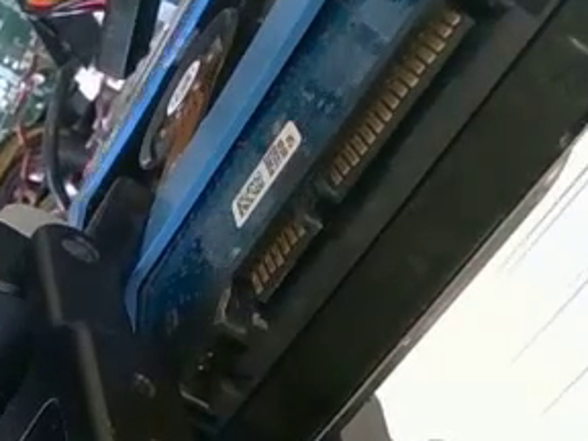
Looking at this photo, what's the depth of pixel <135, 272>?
It's about 12.3 centimeters away.
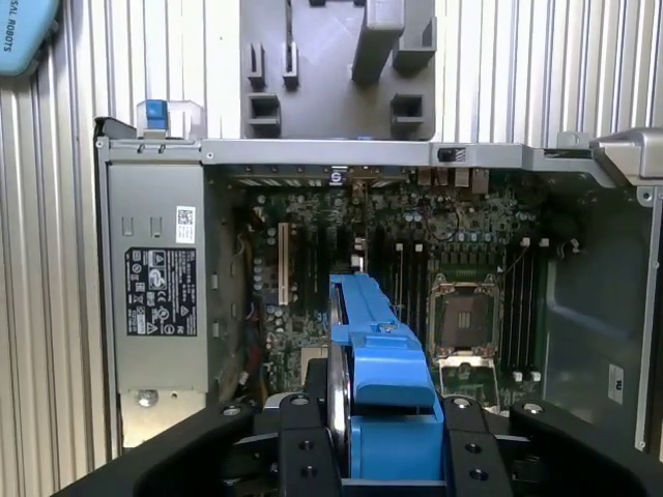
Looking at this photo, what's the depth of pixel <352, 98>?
It's about 44.0 centimeters away.
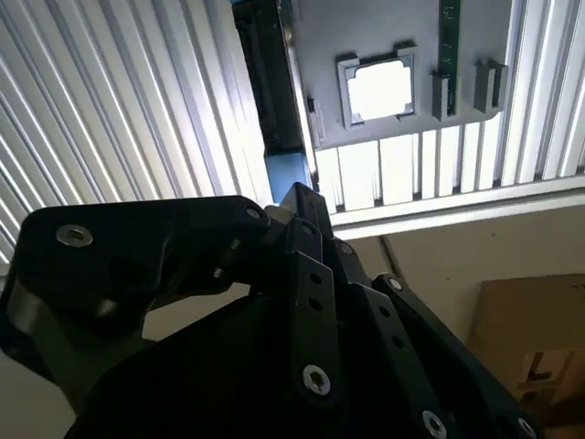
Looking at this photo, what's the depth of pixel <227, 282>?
It's about 10.7 centimeters away.
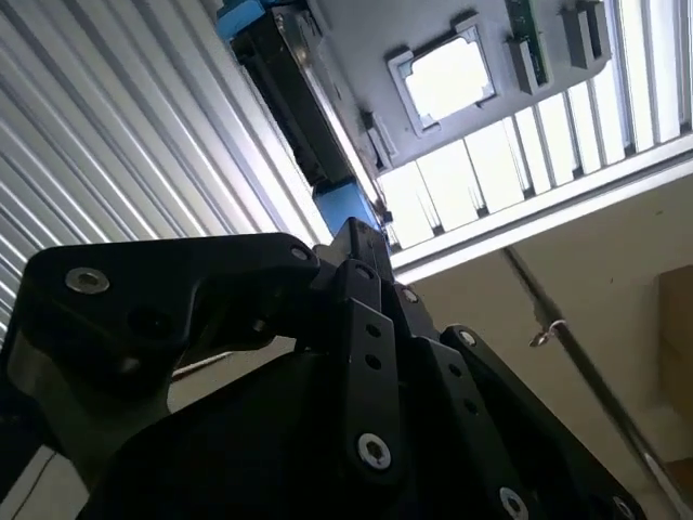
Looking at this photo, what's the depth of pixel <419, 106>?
It's about 28.5 centimeters away.
